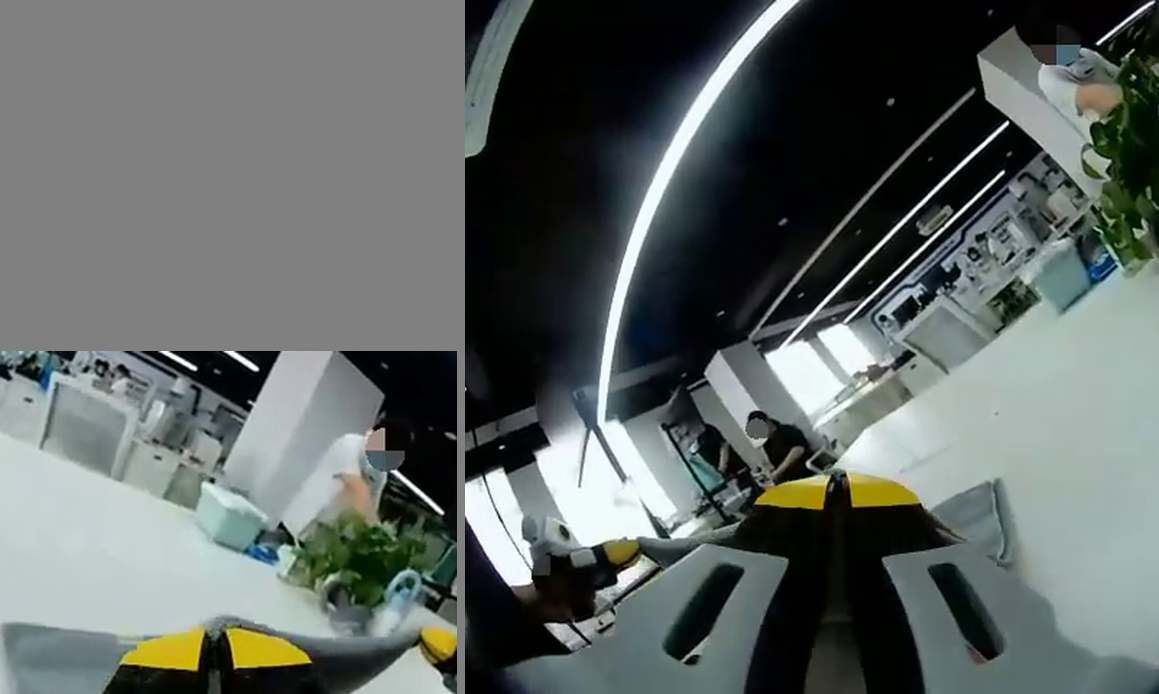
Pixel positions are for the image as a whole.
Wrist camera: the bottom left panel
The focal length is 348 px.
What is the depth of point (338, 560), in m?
0.909
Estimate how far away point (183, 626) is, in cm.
49.2
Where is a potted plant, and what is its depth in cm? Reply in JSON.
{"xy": [356, 555], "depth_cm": 88.3}
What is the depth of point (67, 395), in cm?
125.7
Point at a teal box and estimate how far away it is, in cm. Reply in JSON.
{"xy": [229, 516], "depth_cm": 104.6}
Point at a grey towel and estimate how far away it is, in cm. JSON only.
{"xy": [54, 657], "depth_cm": 28.6}
